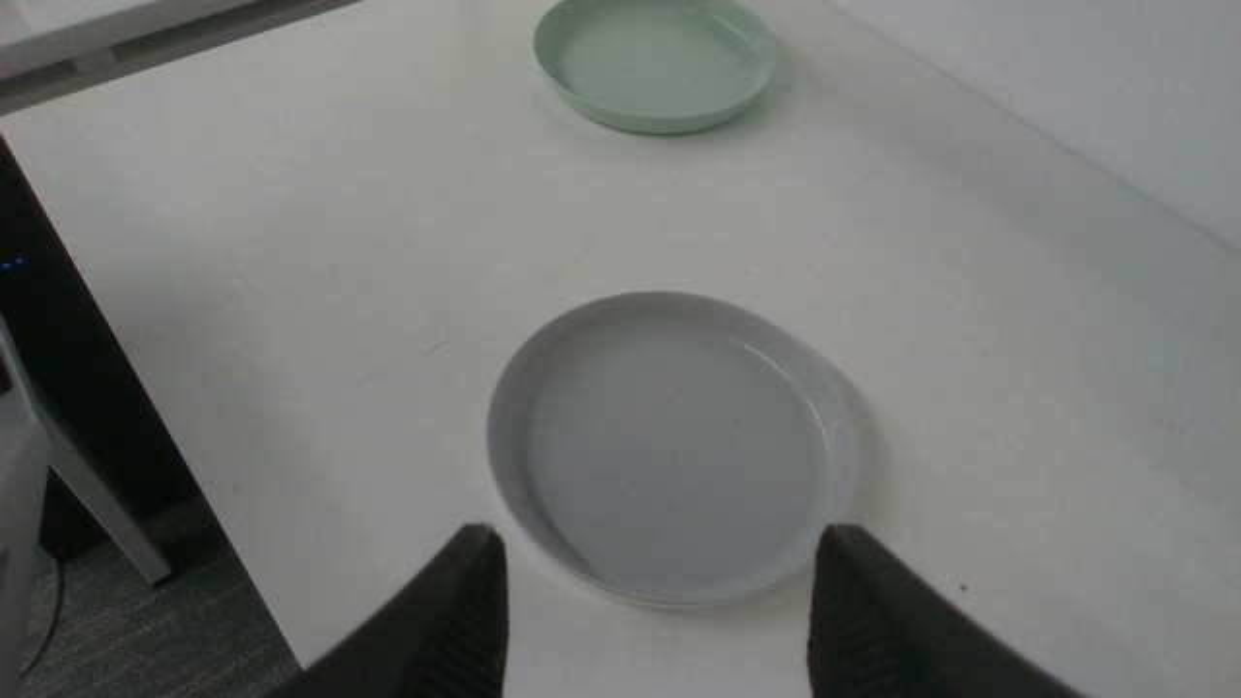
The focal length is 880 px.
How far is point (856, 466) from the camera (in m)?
0.442
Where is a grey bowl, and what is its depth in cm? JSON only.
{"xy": [675, 444], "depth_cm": 45.7}
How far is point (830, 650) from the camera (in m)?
0.111
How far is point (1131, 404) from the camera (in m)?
0.486
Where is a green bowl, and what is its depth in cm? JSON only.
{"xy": [656, 61], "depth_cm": 66.2}
